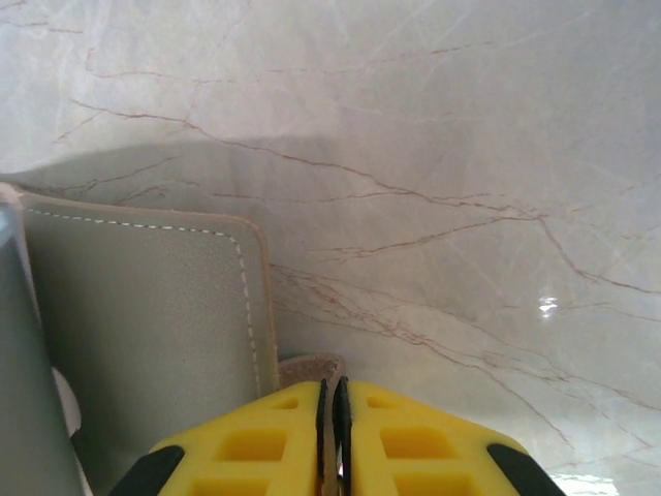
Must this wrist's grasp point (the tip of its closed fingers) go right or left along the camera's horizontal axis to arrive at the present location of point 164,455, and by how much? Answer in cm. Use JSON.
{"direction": "left", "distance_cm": 2.6}

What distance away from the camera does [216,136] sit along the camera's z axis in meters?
0.089

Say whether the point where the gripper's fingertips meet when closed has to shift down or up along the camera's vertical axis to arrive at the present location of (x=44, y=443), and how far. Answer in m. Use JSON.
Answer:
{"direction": "down", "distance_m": 0.019}

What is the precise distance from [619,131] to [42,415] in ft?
0.503

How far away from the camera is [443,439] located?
6.7 cm

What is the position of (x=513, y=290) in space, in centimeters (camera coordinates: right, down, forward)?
(4.1, 0.9, 8.8)

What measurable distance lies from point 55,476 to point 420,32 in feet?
0.484

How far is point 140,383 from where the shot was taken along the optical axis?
0.102m

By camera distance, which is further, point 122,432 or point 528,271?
point 122,432

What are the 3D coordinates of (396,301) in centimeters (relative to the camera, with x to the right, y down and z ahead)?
(1.6, 1.2, 9.3)

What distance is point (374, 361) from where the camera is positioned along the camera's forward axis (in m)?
0.099

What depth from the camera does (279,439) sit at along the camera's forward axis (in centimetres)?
6.8

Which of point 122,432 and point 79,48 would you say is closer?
point 79,48

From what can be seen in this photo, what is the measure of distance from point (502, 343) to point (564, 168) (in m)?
0.040

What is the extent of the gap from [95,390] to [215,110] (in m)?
0.081

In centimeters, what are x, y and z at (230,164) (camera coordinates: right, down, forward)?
(-2.1, -1.9, 9.0)

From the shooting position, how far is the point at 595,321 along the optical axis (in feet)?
0.286

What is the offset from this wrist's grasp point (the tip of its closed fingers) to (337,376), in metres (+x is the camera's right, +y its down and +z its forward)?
(0.001, -0.004, 0.006)

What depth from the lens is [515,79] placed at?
76 mm

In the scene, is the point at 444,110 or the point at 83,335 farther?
the point at 83,335

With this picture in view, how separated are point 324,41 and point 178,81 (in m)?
0.033

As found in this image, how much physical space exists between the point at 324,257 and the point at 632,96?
0.067 meters

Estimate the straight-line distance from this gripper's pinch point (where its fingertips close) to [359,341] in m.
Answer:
0.015

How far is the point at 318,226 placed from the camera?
0.091 meters

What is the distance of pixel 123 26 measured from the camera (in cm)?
8.5
